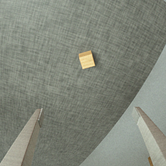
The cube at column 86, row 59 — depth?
Approximately 272mm
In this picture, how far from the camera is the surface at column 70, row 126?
Approximately 414mm
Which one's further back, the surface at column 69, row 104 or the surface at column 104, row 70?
The surface at column 69, row 104
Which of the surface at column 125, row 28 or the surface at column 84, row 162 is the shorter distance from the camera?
The surface at column 125, row 28
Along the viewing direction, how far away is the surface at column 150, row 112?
Approximately 1706mm
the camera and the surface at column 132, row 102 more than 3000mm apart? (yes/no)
No
